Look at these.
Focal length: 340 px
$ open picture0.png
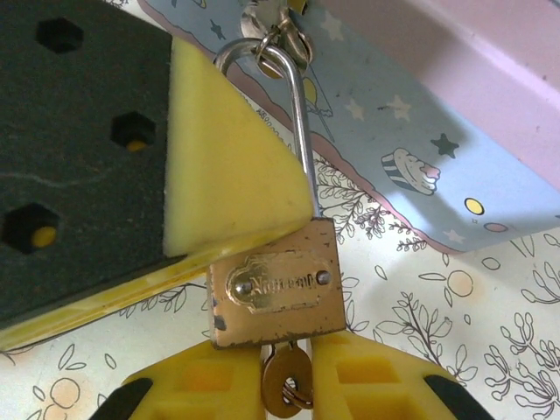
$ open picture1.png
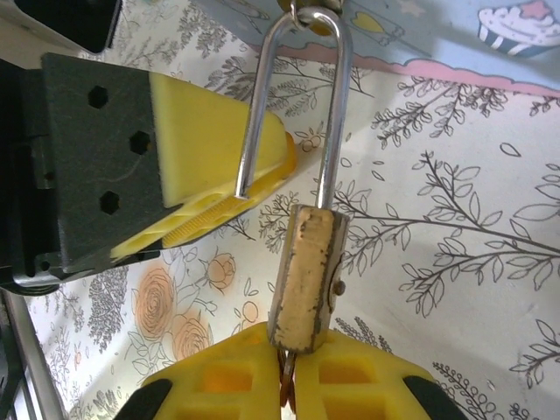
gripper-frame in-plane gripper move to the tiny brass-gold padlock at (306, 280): Right: 0.4 cm, then up: 2.9 cm
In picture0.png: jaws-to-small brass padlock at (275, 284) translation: Left: 0.3 cm, then up: 2.8 cm, then back: 1.3 cm
